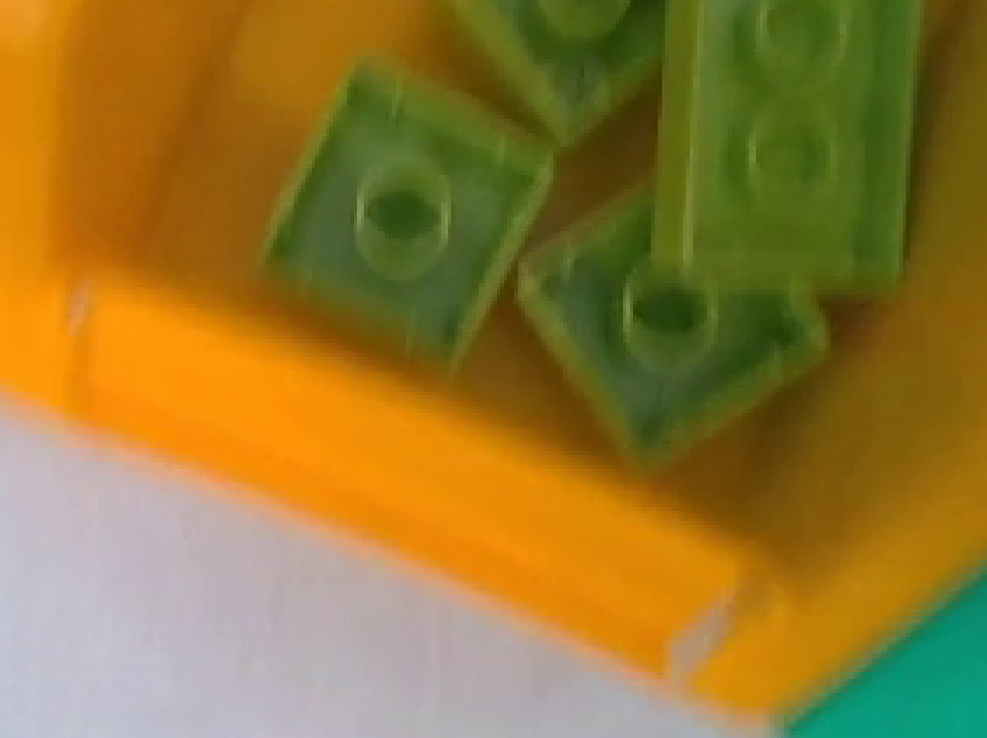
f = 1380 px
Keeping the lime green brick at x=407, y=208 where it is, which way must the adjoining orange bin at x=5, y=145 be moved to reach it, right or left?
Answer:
right
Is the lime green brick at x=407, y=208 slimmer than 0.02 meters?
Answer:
no
